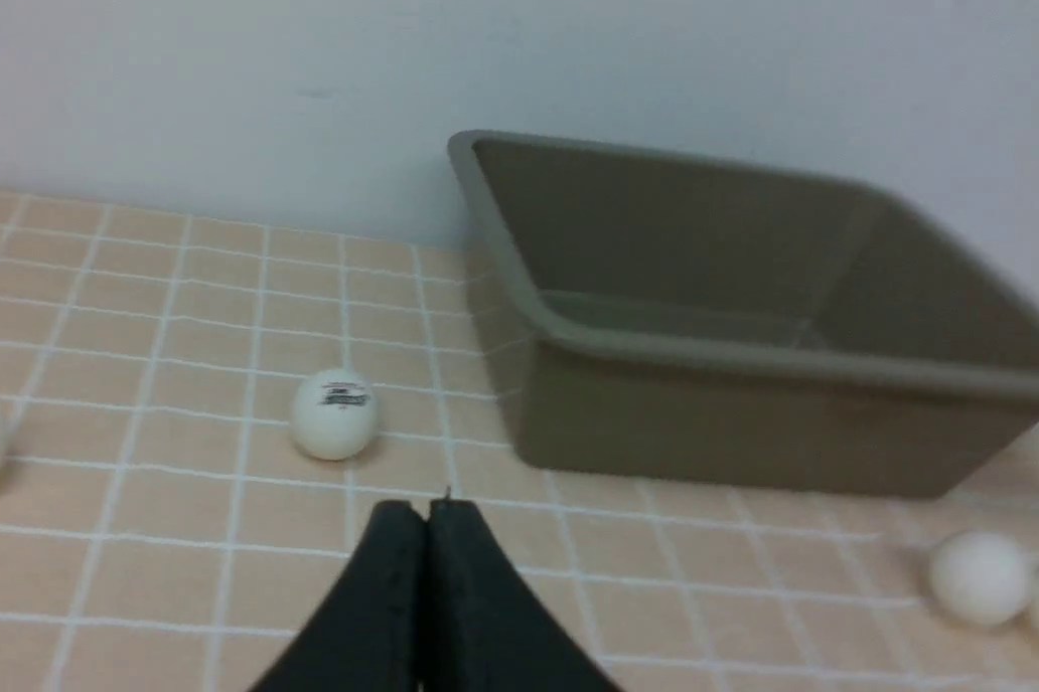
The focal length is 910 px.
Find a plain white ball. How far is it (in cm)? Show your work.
Pixel: (978, 574)
Edge pixels: (979, 531), (979, 626)
Apparent size = 626 − 531 = 95 px
Physical size ≈ 4.1 cm
Distance from the camera = focal length × physical size ÷ apparent size = 910 × 4.1 ÷ 95 = 39.3 cm
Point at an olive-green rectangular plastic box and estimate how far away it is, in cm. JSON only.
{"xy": [767, 318], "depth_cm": 59.9}
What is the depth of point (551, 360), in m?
0.383
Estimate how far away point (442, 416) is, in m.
0.450
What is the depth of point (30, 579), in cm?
31.4
